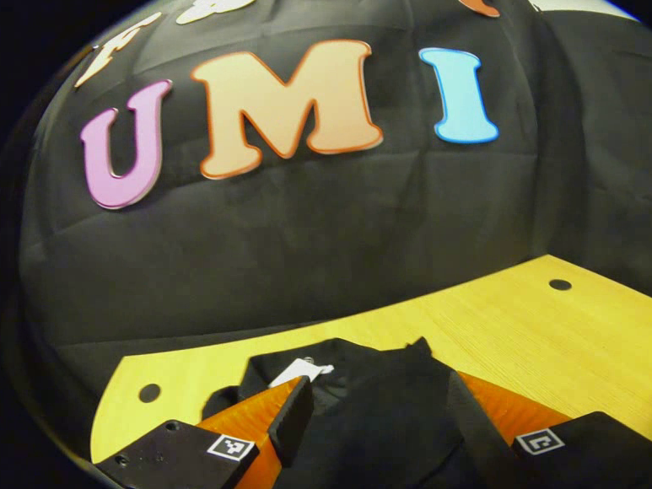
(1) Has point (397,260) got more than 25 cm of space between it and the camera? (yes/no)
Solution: Yes
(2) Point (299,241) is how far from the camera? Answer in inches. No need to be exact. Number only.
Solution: 19
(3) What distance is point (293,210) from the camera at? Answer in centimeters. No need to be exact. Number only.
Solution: 47
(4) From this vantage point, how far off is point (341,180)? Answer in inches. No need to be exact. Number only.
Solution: 18
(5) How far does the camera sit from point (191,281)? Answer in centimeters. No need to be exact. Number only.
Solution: 47
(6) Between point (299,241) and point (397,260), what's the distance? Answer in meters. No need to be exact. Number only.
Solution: 0.19
